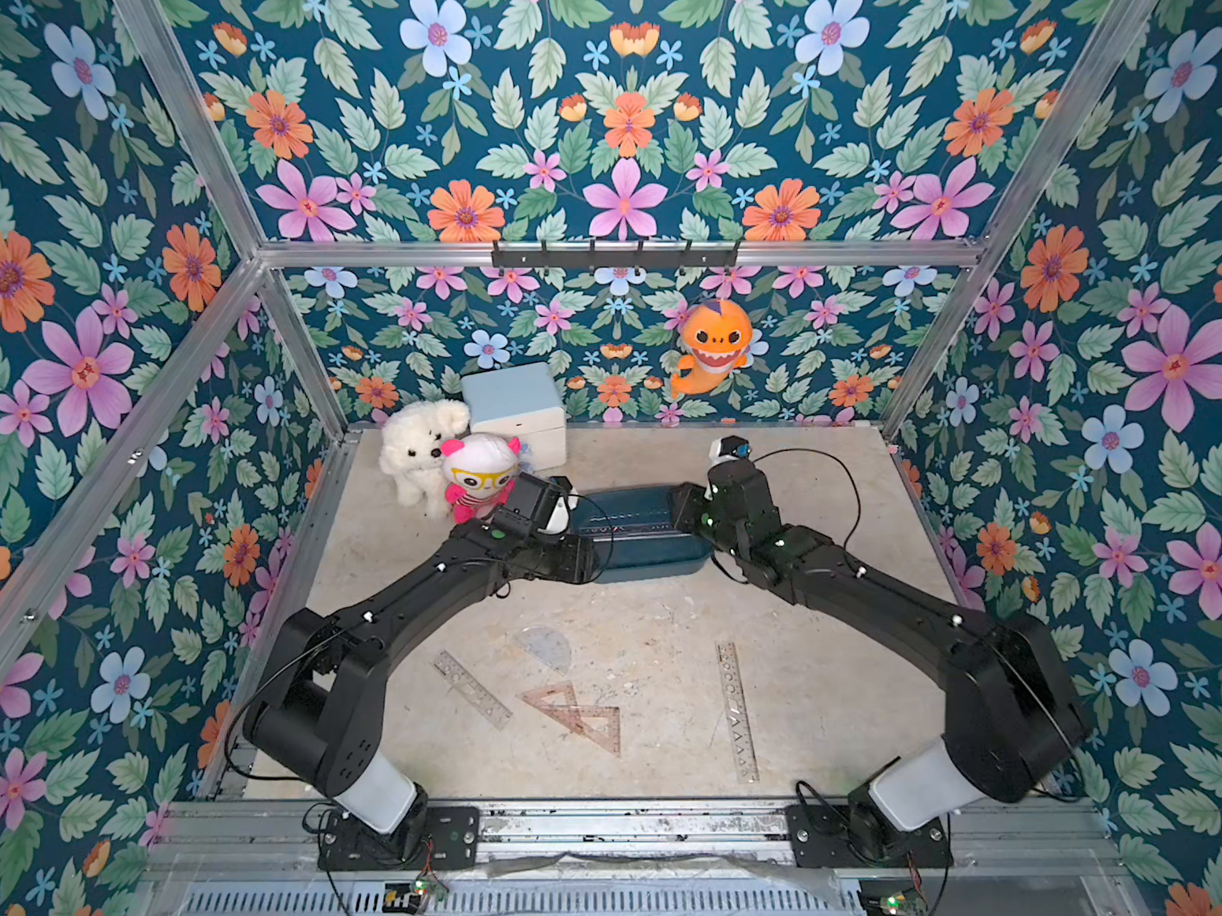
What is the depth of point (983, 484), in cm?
99.1
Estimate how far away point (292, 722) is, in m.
0.46
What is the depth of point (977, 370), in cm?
100.6
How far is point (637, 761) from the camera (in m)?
0.82
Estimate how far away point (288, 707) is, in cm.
46.7
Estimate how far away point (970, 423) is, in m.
1.02
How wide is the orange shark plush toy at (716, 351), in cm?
10.8
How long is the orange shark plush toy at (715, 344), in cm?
16.5
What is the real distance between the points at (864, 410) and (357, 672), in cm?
116.4
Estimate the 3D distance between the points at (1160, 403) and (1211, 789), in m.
0.43
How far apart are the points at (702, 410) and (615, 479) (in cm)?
26.5
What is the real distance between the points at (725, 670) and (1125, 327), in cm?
69.5
